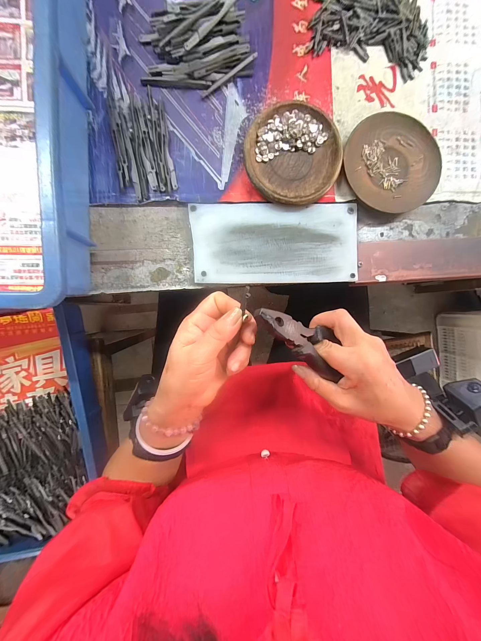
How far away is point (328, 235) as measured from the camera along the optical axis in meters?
0.28

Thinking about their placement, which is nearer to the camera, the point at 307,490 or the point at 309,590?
the point at 309,590

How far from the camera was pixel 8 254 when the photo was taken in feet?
0.85

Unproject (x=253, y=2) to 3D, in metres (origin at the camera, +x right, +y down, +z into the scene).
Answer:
(0.015, -0.376, 0.273)

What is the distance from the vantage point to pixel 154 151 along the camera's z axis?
0.26m

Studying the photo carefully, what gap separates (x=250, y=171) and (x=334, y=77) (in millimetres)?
168

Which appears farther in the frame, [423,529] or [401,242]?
[401,242]

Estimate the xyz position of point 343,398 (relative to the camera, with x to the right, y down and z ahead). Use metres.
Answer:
(0.103, 0.078, 0.231)

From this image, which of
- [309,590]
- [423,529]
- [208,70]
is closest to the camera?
[309,590]

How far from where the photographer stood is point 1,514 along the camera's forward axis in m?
0.39

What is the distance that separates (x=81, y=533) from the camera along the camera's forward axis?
22.3cm

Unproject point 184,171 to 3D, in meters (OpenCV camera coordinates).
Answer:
(-0.066, -0.175, 0.271)

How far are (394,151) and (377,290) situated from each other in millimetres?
763

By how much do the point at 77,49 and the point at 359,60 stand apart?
1.050ft

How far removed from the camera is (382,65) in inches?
11.23

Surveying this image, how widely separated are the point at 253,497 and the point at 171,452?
98 mm

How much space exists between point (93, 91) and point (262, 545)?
1.643 ft

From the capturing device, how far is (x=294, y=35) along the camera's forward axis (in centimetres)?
27.7

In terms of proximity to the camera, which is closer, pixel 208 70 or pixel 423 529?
pixel 423 529

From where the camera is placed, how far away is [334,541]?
0.651 feet

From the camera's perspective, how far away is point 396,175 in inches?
11.11

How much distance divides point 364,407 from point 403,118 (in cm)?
34.0

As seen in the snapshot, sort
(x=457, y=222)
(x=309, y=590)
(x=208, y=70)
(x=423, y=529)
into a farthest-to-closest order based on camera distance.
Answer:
(x=457, y=222), (x=208, y=70), (x=423, y=529), (x=309, y=590)
